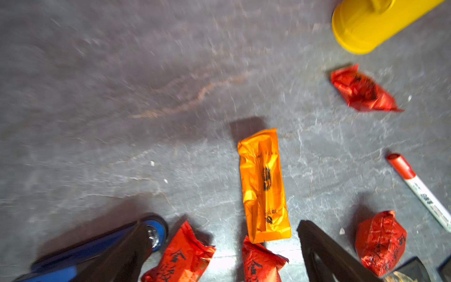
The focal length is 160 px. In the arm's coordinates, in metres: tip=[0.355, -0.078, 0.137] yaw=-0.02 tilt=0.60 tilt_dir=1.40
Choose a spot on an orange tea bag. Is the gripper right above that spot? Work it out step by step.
Orange tea bag: pixel (263, 263)
Spot straight below the gripper: (214, 190)
Error right in the picture: about 0.055 m
Error up in the picture: about -0.070 m
Picture right, in the arm's axes = (cos(yaw), sin(yaw)) = (cos(-0.02), sin(-0.02)) = (1.000, -0.020)
Picture up, in the arm's axes = (-sin(yaw), cos(yaw)) = (0.020, 1.000)
Move = error right * picture right + error up * picture up = 0.055 * (1.000, -0.020) + (-0.070) * (0.020, 1.000) = (0.054, -0.071) m
Goal = tip + move = (0.355, -0.078) + (0.054, -0.071) = (0.409, -0.149) m
Distance to move = sqrt(0.054^2 + (-0.071)^2) = 0.089 m
Lined up (within 0.02 m)? 0.089 >= 0.02, so no
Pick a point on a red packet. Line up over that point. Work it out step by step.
Red packet: pixel (364, 95)
Spot straight below the gripper: (214, 190)
Error right in the picture: about 0.208 m
Error up in the picture: about 0.123 m
Picture right, in the arm's axes = (cos(yaw), sin(yaw)) = (cos(-0.02), sin(-0.02)) = (1.000, -0.020)
Picture up, in the arm's axes = (-sin(yaw), cos(yaw)) = (0.020, 1.000)
Move = error right * picture right + error up * picture up = 0.208 * (1.000, -0.020) + 0.123 * (0.020, 1.000) = (0.210, 0.119) m
Goal = tip + move = (0.355, -0.078) + (0.210, 0.119) = (0.565, 0.041) m
Distance to move = sqrt(0.210^2 + 0.119^2) = 0.241 m
Lined up to begin with (within 0.02 m)? 0.241 >= 0.02, so no
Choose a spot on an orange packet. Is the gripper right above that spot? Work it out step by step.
Orange packet: pixel (263, 191)
Spot straight below the gripper: (214, 190)
Error right in the picture: about 0.062 m
Error up in the picture: about 0.002 m
Picture right, in the arm's axes = (cos(yaw), sin(yaw)) = (cos(-0.02), sin(-0.02)) = (1.000, -0.020)
Picture up, in the arm's axes = (-sin(yaw), cos(yaw)) = (0.020, 1.000)
Move = error right * picture right + error up * picture up = 0.062 * (1.000, -0.020) + 0.002 * (0.020, 1.000) = (0.062, 0.001) m
Goal = tip + move = (0.355, -0.078) + (0.062, 0.001) = (0.417, -0.077) m
Distance to move = sqrt(0.062^2 + 0.001^2) = 0.062 m
Lined up (within 0.02 m)? 0.062 >= 0.02, so no
